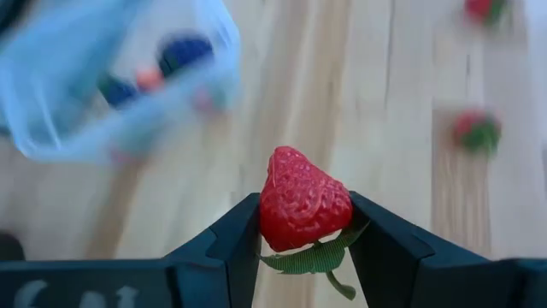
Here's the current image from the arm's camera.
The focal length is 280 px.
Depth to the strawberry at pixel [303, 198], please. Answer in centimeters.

The depth is 9.0 cm.

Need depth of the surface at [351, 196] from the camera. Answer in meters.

Estimated at 0.100 m.

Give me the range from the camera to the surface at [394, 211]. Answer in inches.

It's roughly 9.2 in from the lens.

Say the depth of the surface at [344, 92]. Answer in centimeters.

Depth: 27.2 cm.

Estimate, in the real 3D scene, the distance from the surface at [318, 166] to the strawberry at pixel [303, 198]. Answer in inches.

I get 6.5 in.

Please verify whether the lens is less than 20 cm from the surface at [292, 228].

yes

